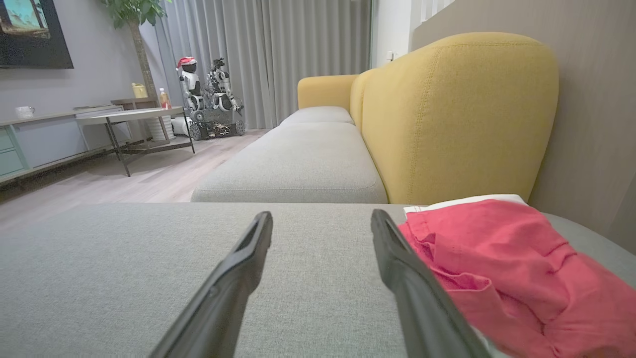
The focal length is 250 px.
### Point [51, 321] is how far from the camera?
Approx. 0.8 feet.

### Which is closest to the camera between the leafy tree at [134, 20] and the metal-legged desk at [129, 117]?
The metal-legged desk.

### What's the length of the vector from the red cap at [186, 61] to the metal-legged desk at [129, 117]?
Approx. 6.4 feet.

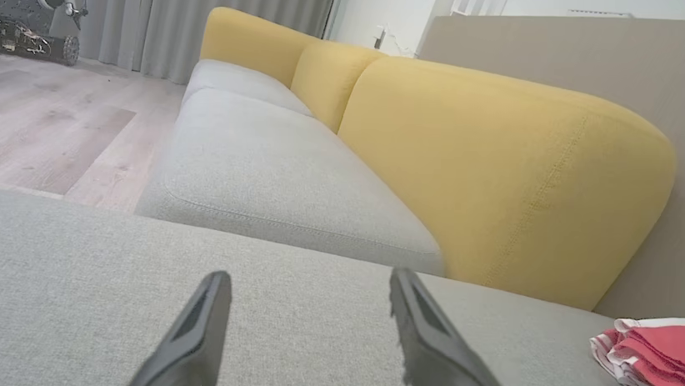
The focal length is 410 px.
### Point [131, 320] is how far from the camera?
Approx. 0.9 feet.

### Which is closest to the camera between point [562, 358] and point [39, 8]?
Point [562, 358].

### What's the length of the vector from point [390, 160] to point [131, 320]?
Approx. 3.3 feet.

